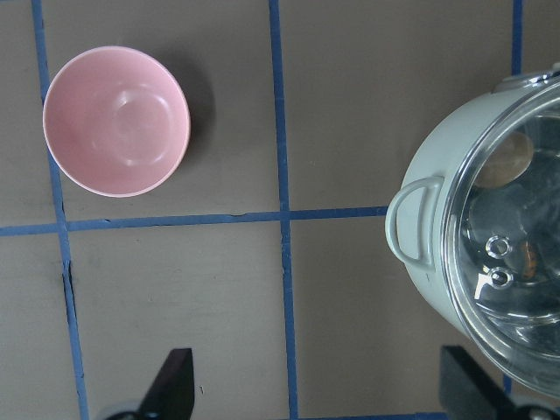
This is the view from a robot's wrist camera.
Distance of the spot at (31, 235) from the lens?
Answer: 43.6cm
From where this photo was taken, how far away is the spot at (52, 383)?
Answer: 45.7cm
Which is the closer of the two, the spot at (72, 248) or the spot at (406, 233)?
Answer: the spot at (406, 233)
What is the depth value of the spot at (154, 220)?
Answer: 43.1cm
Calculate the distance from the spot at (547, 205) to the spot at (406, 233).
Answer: 15.3cm
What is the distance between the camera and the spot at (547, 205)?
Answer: 38.5cm
